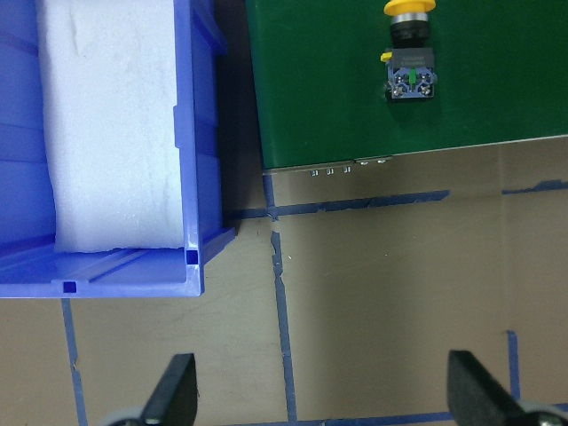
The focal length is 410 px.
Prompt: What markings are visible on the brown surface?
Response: The brown surface is marked with straight strips that are blue in colour.

Prompt: How far is the yellow button at column 410, row 74 from where the picture was taken in millimetres?
Response: It's 334 mm away.

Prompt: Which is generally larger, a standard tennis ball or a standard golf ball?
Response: A standard tennis ball is larger than a standard golf ball.

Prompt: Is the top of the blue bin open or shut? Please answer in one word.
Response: Open

Prompt: How far away does point column 336, row 217 sit from the point where this was shot in millimetres?
Response: The camera is 433 mm from point column 336, row 217.

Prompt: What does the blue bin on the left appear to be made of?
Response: The blue bin appears to be made of plastic.

